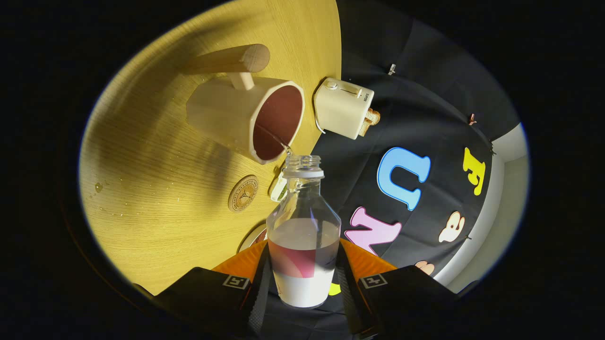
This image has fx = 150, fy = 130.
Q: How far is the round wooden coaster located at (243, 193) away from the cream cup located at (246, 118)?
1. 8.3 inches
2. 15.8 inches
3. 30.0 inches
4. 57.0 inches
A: 1
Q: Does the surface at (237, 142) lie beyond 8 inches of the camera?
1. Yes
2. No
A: 2
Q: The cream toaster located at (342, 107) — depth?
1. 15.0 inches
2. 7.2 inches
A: 1
